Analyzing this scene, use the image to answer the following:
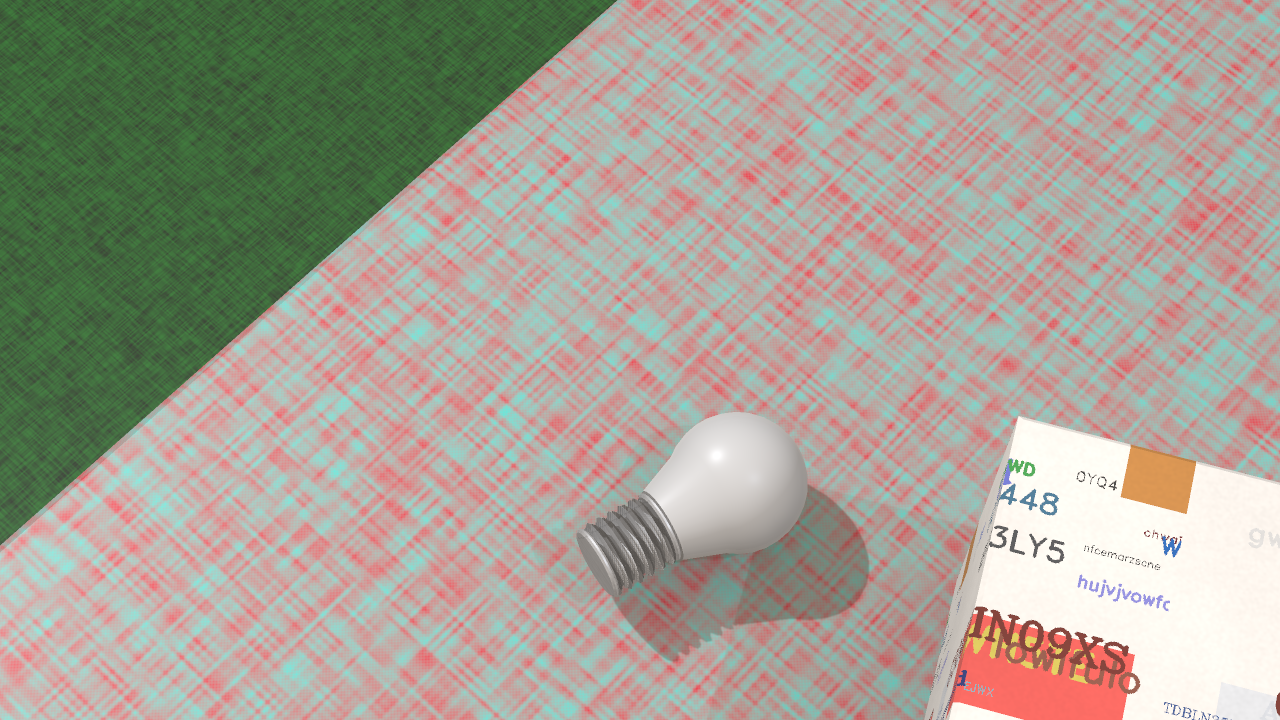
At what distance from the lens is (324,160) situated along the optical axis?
140.8 cm

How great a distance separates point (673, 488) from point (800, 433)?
3.8cm

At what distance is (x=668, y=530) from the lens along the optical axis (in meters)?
0.409

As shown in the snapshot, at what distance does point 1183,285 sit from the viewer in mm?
453

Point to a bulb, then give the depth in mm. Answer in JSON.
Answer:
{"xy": [703, 502], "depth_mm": 408}

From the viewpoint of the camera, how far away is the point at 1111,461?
0.358 meters

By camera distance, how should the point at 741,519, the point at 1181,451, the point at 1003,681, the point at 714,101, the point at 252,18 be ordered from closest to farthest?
the point at 1003,681 < the point at 741,519 < the point at 1181,451 < the point at 714,101 < the point at 252,18

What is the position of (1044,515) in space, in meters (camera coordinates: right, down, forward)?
(0.061, 0.024, 0.354)

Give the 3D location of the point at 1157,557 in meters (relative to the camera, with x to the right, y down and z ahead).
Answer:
(0.078, 0.030, 0.351)

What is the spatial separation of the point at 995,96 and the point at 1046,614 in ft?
0.511

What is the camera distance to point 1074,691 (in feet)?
1.119

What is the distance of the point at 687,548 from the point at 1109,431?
0.087 meters

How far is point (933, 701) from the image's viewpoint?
0.397 metres

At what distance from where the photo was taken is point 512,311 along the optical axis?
449 millimetres

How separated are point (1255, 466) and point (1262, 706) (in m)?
0.103

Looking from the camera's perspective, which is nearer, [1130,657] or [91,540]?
[1130,657]

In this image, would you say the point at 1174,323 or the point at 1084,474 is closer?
the point at 1084,474

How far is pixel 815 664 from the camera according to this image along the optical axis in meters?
0.418
